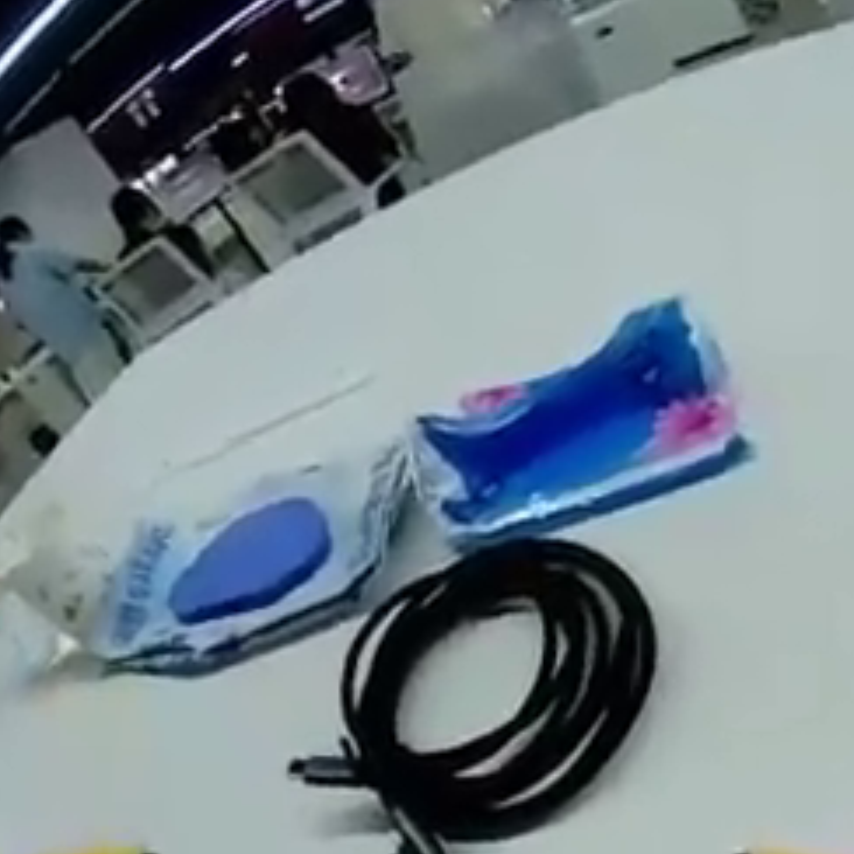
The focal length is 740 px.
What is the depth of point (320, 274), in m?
0.901
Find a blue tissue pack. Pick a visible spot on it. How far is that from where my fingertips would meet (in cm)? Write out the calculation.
Where the fingertips would meet: pixel (491, 833), depth ~ 12.8 cm
Blue tissue pack: pixel (624, 428), depth ~ 29.3 cm
Forward = object depth - fingertip depth = 29.3 - 12.8 = 16.5 cm
Right of the fingertips ~ 6.8 cm
Down from the fingertips ~ -9.8 cm
Straight-line distance = sqrt(forward**2 + right**2 + down**2) = sqrt(16.5**2 + 6.8**2 + (-9.8)**2) = 20.4 cm
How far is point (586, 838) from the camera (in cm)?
18.3
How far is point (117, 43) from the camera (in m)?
4.374
